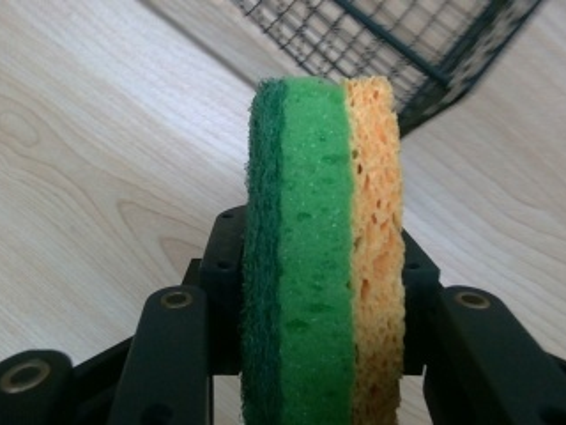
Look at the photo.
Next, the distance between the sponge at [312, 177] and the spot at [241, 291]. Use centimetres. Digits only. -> 2.7
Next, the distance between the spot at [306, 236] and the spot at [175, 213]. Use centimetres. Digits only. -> 14.3
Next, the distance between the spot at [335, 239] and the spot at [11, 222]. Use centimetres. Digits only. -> 19.5
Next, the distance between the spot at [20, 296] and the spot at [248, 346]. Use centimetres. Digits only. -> 17.6
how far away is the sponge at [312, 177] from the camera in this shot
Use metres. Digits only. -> 0.063
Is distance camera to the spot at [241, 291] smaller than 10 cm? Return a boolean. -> True
